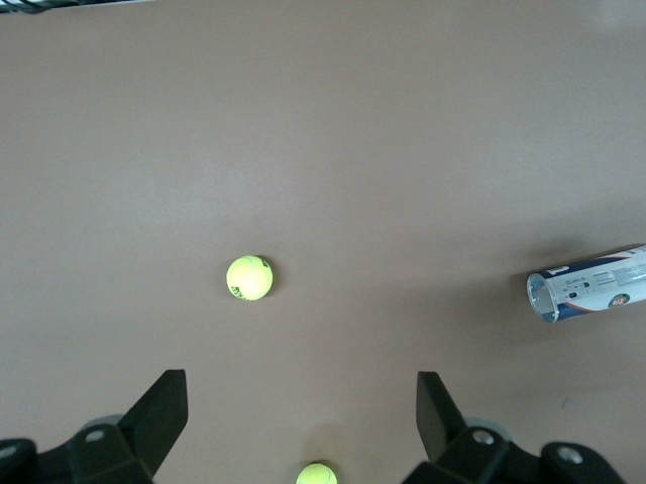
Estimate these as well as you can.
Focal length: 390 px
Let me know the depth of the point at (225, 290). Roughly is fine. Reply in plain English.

The point at (225, 290) lies at roughly 635 mm from the camera.

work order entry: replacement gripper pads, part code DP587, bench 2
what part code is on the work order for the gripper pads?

the part code is DP587.

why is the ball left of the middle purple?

it isn't, it's yellow-green

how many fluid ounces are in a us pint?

16 fluid ounces

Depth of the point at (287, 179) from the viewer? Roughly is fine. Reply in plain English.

In camera coordinates, the point at (287, 179) has a depth of 615 mm.

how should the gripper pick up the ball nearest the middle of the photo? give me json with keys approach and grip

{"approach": "straight down, centred over the ball", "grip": "close evenly on both sides with light to moderate force so it doesn't roll away"}

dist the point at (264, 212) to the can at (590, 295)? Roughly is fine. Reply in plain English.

Between the point at (264, 212) and the can at (590, 295), the distance is 492 mm.

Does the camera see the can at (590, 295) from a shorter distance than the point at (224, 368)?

yep

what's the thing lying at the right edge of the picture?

a clear tennis ball tube

